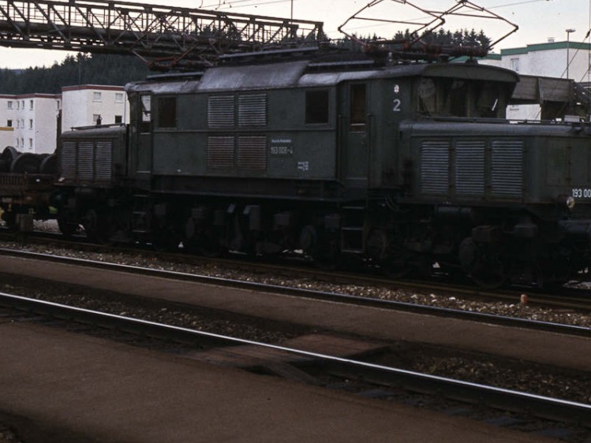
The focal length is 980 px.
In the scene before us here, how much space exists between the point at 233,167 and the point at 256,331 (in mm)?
7947

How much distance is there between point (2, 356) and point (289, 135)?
364 inches

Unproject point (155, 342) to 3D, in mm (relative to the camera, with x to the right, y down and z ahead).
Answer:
(-1686, 1455, 11953)

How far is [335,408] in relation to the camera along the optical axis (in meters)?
8.34

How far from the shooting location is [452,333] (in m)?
11.7

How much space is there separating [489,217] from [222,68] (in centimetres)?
770

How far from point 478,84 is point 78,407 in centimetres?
1118

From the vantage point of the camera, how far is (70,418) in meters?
8.11

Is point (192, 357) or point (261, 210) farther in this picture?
point (261, 210)

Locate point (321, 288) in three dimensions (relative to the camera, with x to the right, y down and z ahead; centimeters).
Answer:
(44, 112, 1648)

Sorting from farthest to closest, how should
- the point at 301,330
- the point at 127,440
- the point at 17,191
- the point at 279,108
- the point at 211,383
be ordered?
the point at 17,191 → the point at 279,108 → the point at 301,330 → the point at 211,383 → the point at 127,440

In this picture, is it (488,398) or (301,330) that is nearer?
(488,398)

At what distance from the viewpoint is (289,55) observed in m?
19.7

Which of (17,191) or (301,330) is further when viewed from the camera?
(17,191)

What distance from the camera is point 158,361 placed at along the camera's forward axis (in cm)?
1030

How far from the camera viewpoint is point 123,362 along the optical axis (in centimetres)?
1032

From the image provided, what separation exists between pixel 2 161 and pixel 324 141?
15.1 m

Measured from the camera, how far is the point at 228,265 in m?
19.6

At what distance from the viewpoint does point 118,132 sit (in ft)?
76.7

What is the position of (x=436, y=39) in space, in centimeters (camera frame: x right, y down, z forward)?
(520, -673, 3555)

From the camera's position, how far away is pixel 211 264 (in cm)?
1994

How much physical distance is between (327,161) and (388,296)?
3702 millimetres

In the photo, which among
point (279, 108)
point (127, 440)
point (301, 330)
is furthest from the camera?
point (279, 108)
